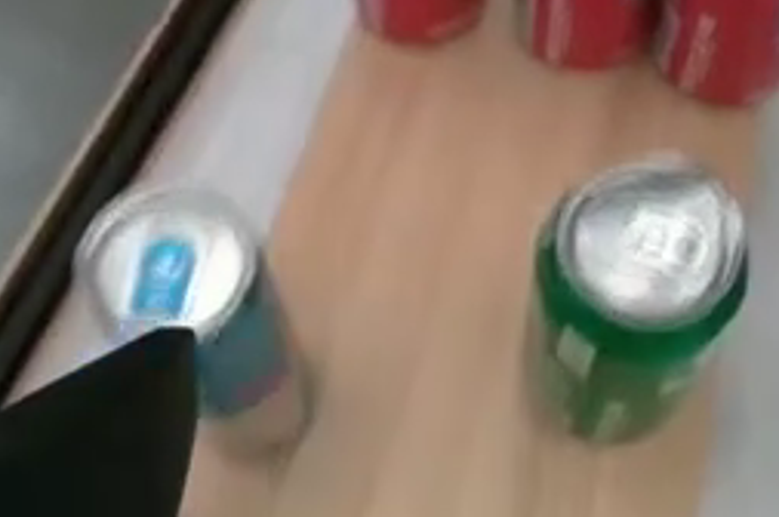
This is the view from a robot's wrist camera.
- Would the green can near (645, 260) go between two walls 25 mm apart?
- no
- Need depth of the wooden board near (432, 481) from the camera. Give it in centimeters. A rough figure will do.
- The depth of the wooden board near (432, 481) is 38 cm.
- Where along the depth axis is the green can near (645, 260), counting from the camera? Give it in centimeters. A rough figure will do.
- The estimated depth of the green can near (645, 260) from the camera is 29 cm.
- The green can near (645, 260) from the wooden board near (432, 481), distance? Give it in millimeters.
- Going straight from the green can near (645, 260) to the wooden board near (432, 481) covers 142 mm.
